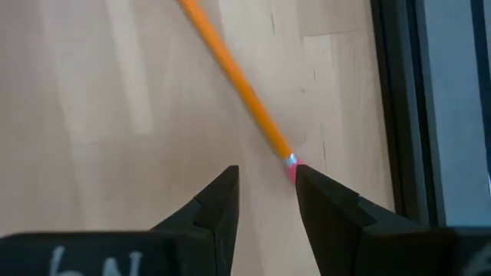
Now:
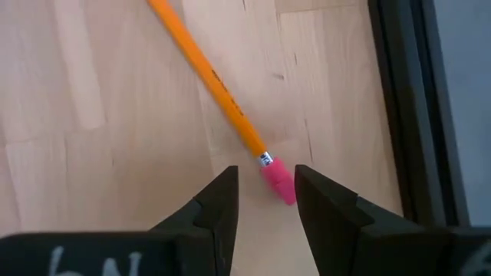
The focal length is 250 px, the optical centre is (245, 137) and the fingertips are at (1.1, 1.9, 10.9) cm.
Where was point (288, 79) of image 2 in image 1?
[308, 92]
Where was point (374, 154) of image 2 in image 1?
[373, 157]
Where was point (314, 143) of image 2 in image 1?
[327, 146]
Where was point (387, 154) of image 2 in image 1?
[383, 155]
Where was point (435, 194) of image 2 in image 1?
[421, 193]
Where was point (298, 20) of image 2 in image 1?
[317, 42]
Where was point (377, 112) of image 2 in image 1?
[376, 118]
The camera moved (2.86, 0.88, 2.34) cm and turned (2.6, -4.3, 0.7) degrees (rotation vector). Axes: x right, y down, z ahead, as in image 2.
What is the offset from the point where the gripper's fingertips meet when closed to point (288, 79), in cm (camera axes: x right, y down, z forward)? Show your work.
Match in image 1: (308, 92)
Lens distortion: small
With the camera's turn undone = (308, 92) rotated by (-2.6, 4.3, -0.7) degrees = (327, 102)
Parallax in x = 327 − 288 = 39 px
Pixels from centre = 327 − 245 = 82 px
Depth = (focal length × move right − pixels from centre × move ahead) ÷ parallax = (250 × 2.86 − 82 × 2.34) ÷ 39 = (715 − 191.88) ÷ 39 = 523.12 ÷ 39 = 13.4 cm
Right of the camera = (x − centre x) × depth ÷ focal length = (288 − 245) × 13.4 ÷ 250 = 2.3 cm
Down from the camera = (y − centre y) × depth ÷ focal length = (79 − 137) × 13.4 ÷ 250 = -3.1 cm
Offset = (right, down, depth) − fingertips = (2.3, -3.1, 13.4) − (1.1, 1.9, 10.9) = (1.2, -5.0, 2.5) cm
Between the fingers? no
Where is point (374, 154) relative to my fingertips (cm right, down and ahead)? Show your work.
Match in image 1: (373, 157)
Lens distortion: small
With the camera's turn undone = (373, 157) rotated by (-2.6, 4.3, -0.7) degrees = (399, 168)
Parallax in x = 399 − 374 = 25 px
Pixels from centre = 399 − 245 = 154 px
Depth = (focal length × move right − pixels from centre × move ahead) ÷ parallax = (250 × 2.86 − 154 × 2.34) ÷ 25 = (715 − 360.36) ÷ 25 = 354.64 ÷ 25 = 14.2 cm
Right of the camera = (x − centre x) × depth ÷ focal length = (374 − 245) × 14.2 ÷ 250 = 7.3 cm
Down from the camera = (y − centre y) × depth ÷ focal length = (154 − 137) × 14.2 ÷ 250 = 1.0 cm
Offset = (right, down, depth) − fingertips = (7.3, 1.0, 14.2) − (1.1, 1.9, 10.9) = (6.2, -0.9, 3.3) cm
Between the fingers? no
